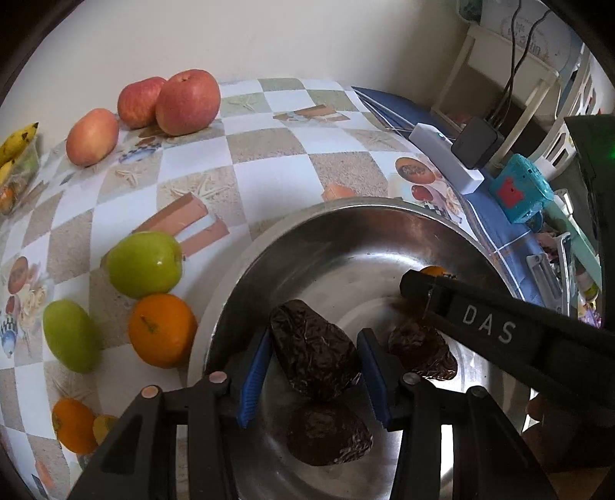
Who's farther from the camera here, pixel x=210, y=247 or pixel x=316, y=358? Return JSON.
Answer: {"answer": "pixel x=210, y=247"}
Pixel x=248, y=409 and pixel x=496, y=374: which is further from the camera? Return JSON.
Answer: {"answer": "pixel x=496, y=374"}
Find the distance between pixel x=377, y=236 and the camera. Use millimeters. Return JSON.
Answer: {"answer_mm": 164}
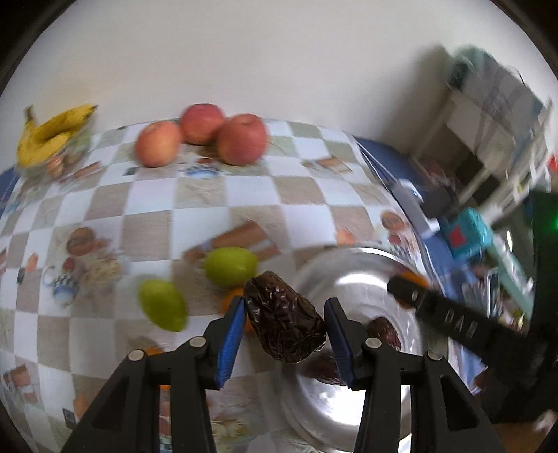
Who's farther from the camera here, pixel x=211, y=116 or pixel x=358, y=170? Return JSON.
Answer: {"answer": "pixel x=358, y=170"}
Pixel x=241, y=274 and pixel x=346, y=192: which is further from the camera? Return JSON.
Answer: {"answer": "pixel x=346, y=192"}
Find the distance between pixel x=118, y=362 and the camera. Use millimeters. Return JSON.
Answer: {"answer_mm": 136}
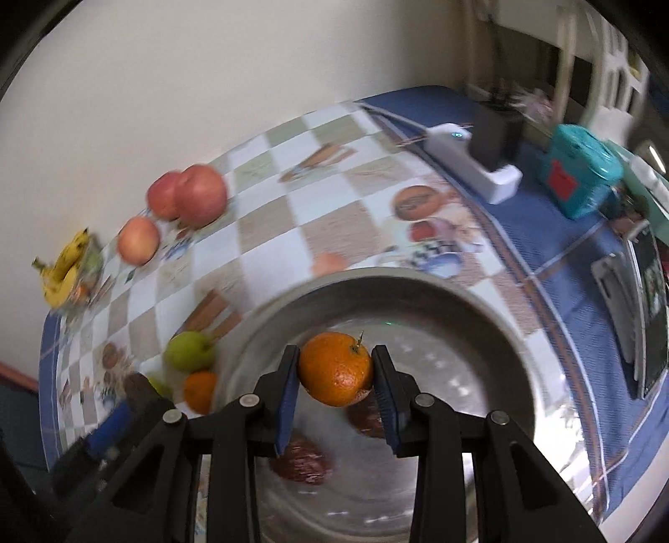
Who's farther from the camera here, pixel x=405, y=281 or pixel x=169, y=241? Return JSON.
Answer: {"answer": "pixel x=169, y=241"}
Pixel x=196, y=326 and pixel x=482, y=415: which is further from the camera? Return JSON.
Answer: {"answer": "pixel x=196, y=326"}
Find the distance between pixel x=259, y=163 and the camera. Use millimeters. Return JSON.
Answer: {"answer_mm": 337}
